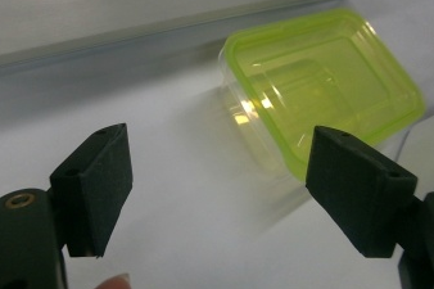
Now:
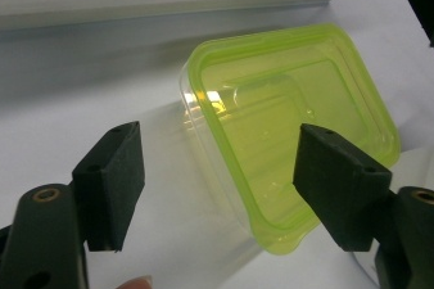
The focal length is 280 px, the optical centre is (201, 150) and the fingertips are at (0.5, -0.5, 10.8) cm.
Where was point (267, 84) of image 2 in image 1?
[294, 62]
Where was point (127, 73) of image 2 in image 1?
[178, 68]
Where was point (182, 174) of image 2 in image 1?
[228, 140]
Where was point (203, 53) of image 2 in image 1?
[233, 41]
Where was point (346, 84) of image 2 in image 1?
[364, 56]
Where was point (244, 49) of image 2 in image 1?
[270, 33]
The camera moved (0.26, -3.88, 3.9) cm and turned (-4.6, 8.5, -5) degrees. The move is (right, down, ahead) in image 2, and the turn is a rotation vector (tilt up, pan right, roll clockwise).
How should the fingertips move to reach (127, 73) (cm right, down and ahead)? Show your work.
Same point in image 1: (178, 68)
Lens distortion: small
Without the rotation = (178, 68) rotated by (4.6, -8.5, 5) degrees = (143, 37)
Shift in y = 37 - 73 = -36 px
Pixels from centre = 37 - 150 = -113 px
Depth = (focal length × move down - pixels from centre × move ahead) / shift = (280 × (-3.88) - (-113) × 3.9) / (-36) = (-1086.4 - (-440.7)) / (-36) = -645.7 / (-36) = 17.9 cm
Right of the camera = (x - centre x) × depth / focal length = (127 - 201) × 17.9 / 280 = -4.7 cm
Down from the camera = (y - centre y) × depth / focal length = (73 - 150) × 17.9 / 280 = -4.9 cm
Offset = (right, down, depth) - fingertips = (-4.7, -4.9, 17.9) - (0.5, -0.5, 10.8) = (-5.2, -4.4, 7.1) cm
Would closing now pinch that exact spot? no
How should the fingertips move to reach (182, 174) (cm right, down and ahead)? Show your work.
Same point in image 1: (228, 140)
Lens distortion: small
Without the rotation = (228, 140) rotated by (4.6, -8.5, 5) degrees = (188, 118)
Shift in y = 118 - 174 = -56 px
Pixels from centre = 118 - 150 = -32 px
Depth = (focal length × move down - pixels from centre × move ahead) / shift = (280 × (-3.88) - (-32) × 3.9) / (-56) = (-1086.4 - (-124.8)) / (-56) = -961.6 / (-56) = 17.2 cm
Right of the camera = (x - centre x) × depth / focal length = (182 - 201) × 17.2 / 280 = -1.2 cm
Down from the camera = (y - centre y) × depth / focal length = (174 - 150) × 17.2 / 280 = 1.5 cm
Offset = (right, down, depth) - fingertips = (-1.2, 1.5, 17.2) - (0.5, -0.5, 10.8) = (-1.7, 2.0, 6.4) cm
Would closing now pinch that exact spot? no
